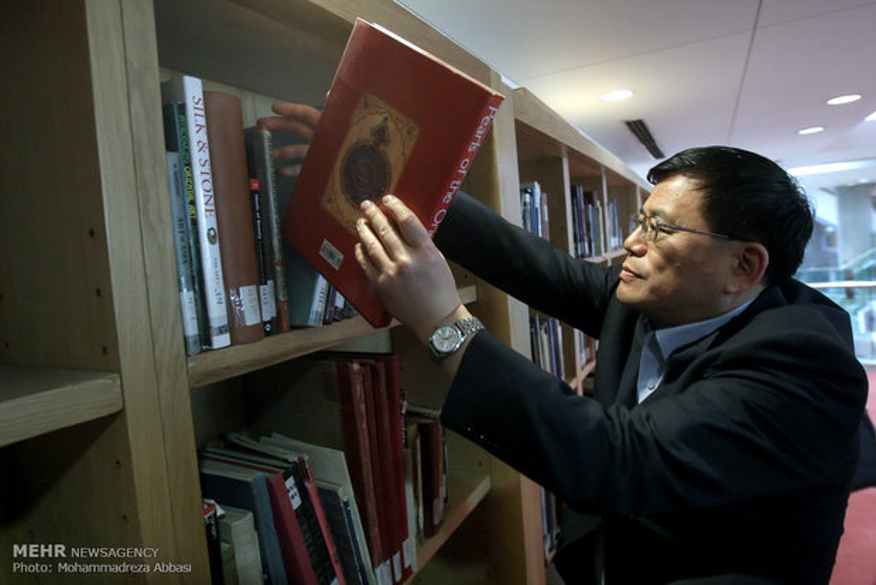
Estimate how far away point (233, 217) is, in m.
0.599
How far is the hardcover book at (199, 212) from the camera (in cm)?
56.7
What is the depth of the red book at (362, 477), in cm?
79.5
